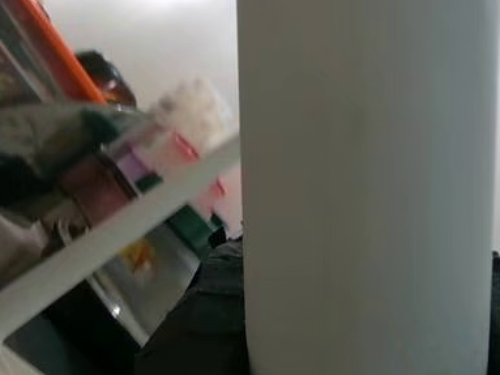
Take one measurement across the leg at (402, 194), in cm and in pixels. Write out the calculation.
Real span ~ 2.9 cm
Endpoints: (244, 194), (492, 194)
Apparent span = 492 - 244 = 248 px
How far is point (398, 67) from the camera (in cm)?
5.5
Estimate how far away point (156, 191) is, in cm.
55.5
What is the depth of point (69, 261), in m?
0.506
